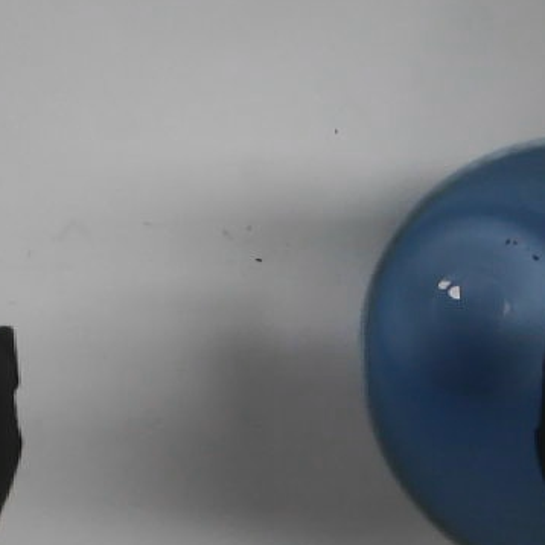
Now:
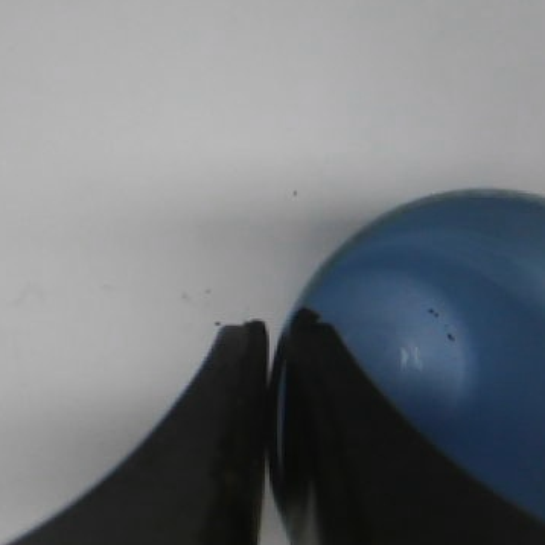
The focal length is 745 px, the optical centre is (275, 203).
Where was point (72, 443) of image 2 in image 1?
[119, 373]
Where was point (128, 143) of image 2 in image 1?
[174, 77]
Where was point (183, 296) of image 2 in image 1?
[229, 228]
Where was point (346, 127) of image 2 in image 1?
[393, 59]
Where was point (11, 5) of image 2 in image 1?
out of view
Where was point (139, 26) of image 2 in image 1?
out of view
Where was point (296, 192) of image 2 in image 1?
[342, 125]
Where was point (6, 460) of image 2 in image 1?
[55, 388]
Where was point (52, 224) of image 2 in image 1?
[99, 157]
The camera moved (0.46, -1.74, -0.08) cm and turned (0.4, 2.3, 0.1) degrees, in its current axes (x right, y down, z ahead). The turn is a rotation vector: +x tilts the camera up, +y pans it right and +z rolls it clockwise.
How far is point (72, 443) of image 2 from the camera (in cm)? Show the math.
Match in image 1: (119, 373)
Lens distortion: small
With the camera's turn undone = (119, 373) rotated by (-0.4, -2.3, -0.1) degrees = (88, 380)
Parallax in y = 380 - 443 = -63 px
Pixels from centre = 380 - 203 = 177 px
Depth = (focal length * move down - pixels from centre * move ahead) / parallax = (745 * (-1.74) - 177 * (-0.08)) / (-63) = (-1296.3 - (-14.16)) / (-63) = -1282.14 / (-63) = 20.4 cm
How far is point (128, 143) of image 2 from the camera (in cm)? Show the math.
Match in image 1: (174, 77)
Lens distortion: small
With the camera's turn undone = (174, 77) rotated by (-0.4, -2.3, -0.1) degrees = (143, 82)
Parallax in y = 82 - 143 = -61 px
Pixels from centre = 82 - 203 = -121 px
Depth = (focal length * move down - pixels from centre * move ahead) / parallax = (745 * (-1.74) - (-121) * (-0.08)) / (-61) = (-1296.3 - 9.68) / (-61) = -1305.98 / (-61) = 21.4 cm
